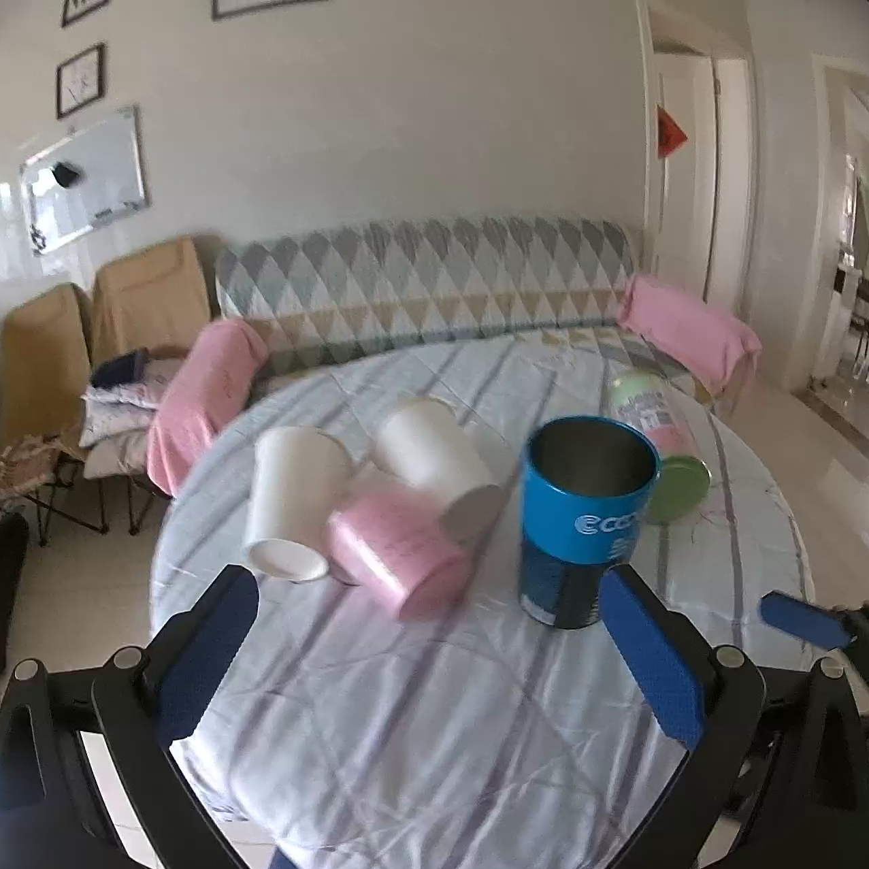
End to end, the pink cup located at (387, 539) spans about 84mm.
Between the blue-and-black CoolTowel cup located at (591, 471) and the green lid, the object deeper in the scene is the green lid.
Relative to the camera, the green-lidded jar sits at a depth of 304mm.
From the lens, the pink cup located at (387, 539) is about 218mm away.
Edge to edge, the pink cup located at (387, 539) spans 57mm.
